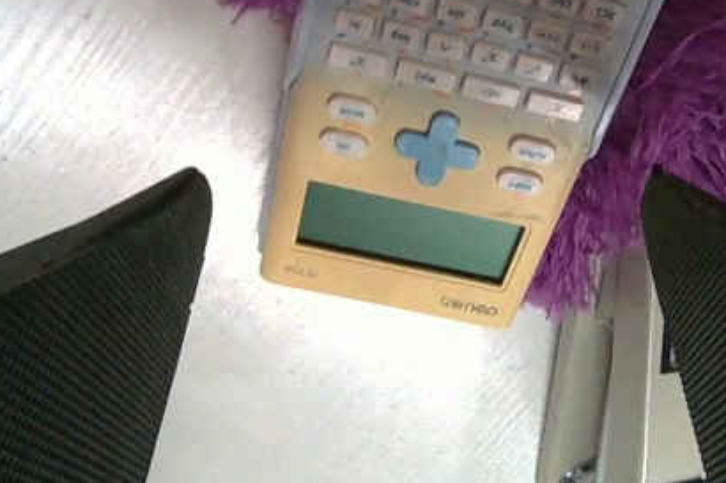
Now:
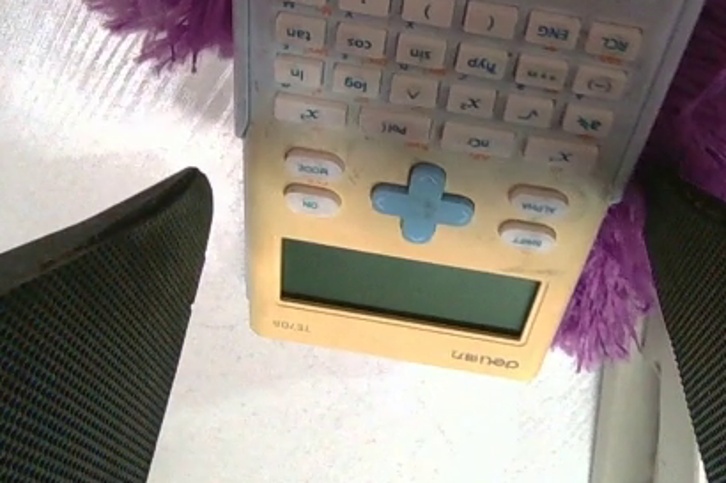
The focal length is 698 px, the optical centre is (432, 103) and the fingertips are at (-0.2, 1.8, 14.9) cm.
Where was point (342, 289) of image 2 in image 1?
[352, 234]
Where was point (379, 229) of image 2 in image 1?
[397, 171]
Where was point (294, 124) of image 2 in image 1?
[343, 70]
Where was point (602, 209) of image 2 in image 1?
[581, 159]
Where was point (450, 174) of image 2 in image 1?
[464, 121]
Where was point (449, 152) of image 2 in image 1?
[466, 101]
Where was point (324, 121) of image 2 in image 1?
[369, 68]
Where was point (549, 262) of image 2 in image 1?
[535, 208]
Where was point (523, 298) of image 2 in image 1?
[508, 243]
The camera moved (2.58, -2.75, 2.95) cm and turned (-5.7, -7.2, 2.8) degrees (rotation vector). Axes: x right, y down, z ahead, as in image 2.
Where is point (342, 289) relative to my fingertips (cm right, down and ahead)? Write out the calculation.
Same point in image 1: (352, 234)
Lens distortion: small
Corrected for the turn = (352, 234) rotated by (5.7, 7.2, -2.8) degrees = (445, 164)
Shift in y = 164 - 289 = -125 px
Pixels from centre = 164 - 103 = 61 px
Depth = (focal length * move down - pixels from centre * move ahead) / shift = (698 * (-2.75) - 61 * 2.95) / (-125) = (-1919.5 - 179.95) / (-125) = -2099.45 / (-125) = 16.8 cm
Right of the camera = (x - centre x) * depth / focal length = (342 - 432) * 16.8 / 698 = -2.2 cm
Down from the camera = (y - centre y) * depth / focal length = (289 - 103) * 16.8 / 698 = 4.5 cm
From the fingertips = (right, down, depth) - fingertips = (-2.2, 4.5, 16.8) - (-0.2, 1.8, 14.9) = (-2.0, 2.7, 1.9) cm
If I closed now, would that point be between the fingertips? no
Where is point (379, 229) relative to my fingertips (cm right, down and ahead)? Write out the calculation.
Same point in image 1: (397, 171)
Lens distortion: small
Corrected for the turn = (397, 171) rotated by (5.7, 7.2, -2.8) degrees = (487, 101)
Shift in y = 101 - 229 = -128 px
Pixels from centre = 101 - 103 = -2 px
Depth = (focal length * move down - pixels from centre * move ahead) / shift = (698 * (-2.75) - (-2) * 2.95) / (-128) = (-1919.5 - (-5.9)) / (-128) = -1913.6 / (-128) = 14.9 cm
Right of the camera = (x - centre x) * depth / focal length = (379 - 432) * 14.9 / 698 = -1.1 cm
Down from the camera = (y - centre y) * depth / focal length = (229 - 103) * 14.9 / 698 = 2.7 cm
From the fingertips = (right, down, depth) - fingertips = (-1.1, 2.7, 14.9) - (-0.2, 1.8, 14.9) = (-0.9, 0.9, 0.0) cm
If I closed now, would that point be between the fingertips? yes
